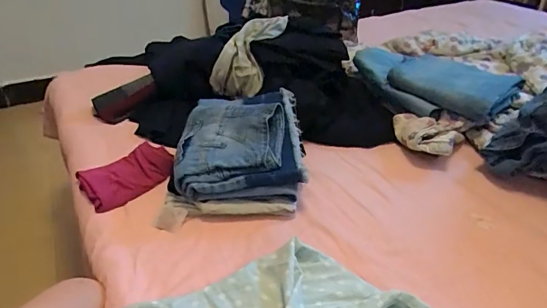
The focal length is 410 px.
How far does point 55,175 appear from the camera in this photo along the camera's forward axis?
192.4 cm

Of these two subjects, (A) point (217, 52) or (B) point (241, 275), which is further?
(A) point (217, 52)

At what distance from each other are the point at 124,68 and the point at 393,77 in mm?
756

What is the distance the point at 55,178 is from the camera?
75.97 inches

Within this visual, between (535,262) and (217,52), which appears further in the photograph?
(217,52)

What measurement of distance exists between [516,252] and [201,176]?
47.7 cm

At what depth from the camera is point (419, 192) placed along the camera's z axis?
2.286ft

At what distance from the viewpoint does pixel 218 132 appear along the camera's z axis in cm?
72.4

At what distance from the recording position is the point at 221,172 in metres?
0.645

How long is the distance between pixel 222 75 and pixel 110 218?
42.6 cm

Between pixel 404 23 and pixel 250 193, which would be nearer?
pixel 250 193

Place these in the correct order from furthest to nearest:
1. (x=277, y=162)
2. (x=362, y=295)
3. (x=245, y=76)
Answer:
(x=245, y=76)
(x=277, y=162)
(x=362, y=295)

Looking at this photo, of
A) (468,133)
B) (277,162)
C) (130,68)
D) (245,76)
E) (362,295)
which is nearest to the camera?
(362,295)

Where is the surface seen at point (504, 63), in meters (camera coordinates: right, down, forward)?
(0.621, -0.242, 1.087)

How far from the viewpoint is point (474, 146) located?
815 mm

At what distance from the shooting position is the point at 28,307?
49.9 centimetres

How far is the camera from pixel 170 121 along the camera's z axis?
3.284ft

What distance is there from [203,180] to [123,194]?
180mm

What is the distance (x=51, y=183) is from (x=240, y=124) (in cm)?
158.1

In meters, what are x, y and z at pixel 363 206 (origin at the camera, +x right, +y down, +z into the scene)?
(0.147, 0.087, 0.666)

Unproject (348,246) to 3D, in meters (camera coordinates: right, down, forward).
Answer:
(0.111, 0.137, 0.601)

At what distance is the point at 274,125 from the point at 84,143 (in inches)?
18.02

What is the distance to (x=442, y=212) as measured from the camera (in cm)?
65.0
